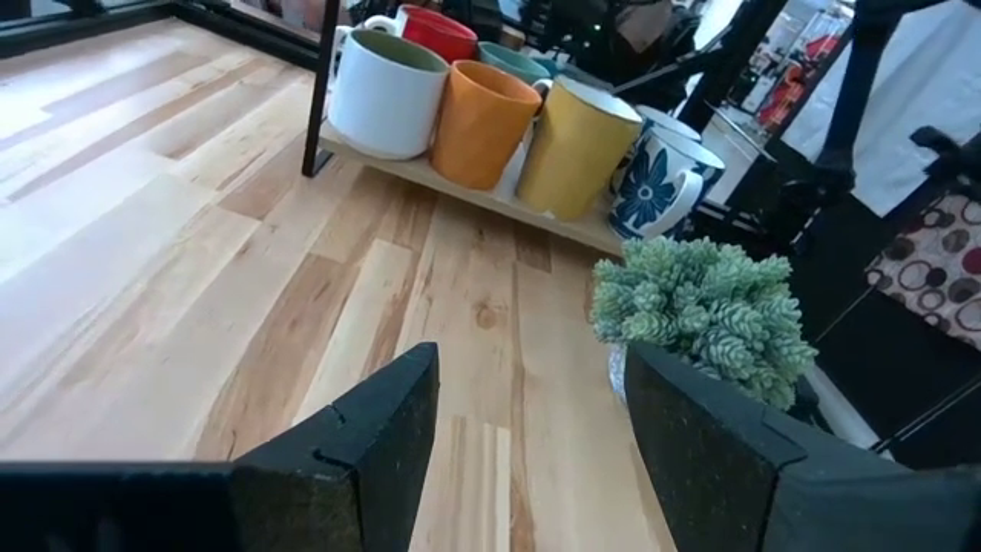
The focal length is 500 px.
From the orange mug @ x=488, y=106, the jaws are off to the right as seen in the photo.
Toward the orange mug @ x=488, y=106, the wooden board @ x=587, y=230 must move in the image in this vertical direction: up.
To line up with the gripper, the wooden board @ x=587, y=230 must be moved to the left in this image.
